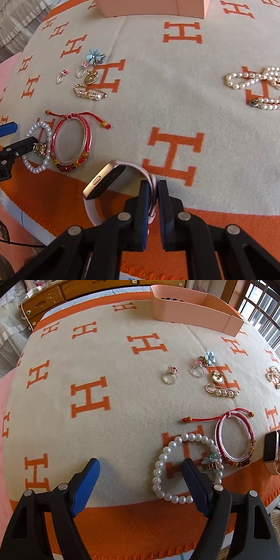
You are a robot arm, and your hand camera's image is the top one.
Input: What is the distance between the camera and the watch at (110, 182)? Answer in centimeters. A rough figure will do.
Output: 13 centimeters.
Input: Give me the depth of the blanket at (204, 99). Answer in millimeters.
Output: 132 millimeters.
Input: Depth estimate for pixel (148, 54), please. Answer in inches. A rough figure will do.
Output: 6 inches.
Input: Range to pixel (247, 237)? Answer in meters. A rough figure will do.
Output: 0.05 meters.
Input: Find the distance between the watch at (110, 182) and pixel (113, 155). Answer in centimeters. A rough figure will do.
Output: 3 centimeters.
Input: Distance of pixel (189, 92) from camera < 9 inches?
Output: Yep.
